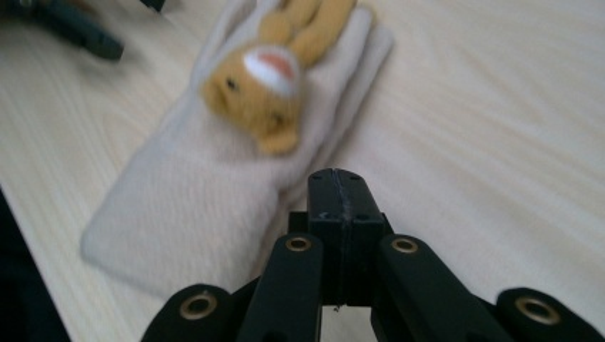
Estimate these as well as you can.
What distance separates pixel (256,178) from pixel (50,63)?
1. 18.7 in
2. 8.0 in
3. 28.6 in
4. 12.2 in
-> 2.
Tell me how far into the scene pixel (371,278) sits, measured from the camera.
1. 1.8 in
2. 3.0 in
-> 2.
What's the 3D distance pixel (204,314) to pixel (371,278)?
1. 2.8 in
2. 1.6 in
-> 2.
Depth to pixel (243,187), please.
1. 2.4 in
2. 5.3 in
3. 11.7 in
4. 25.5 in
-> 2.
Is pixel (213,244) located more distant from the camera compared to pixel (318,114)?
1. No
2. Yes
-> 1.
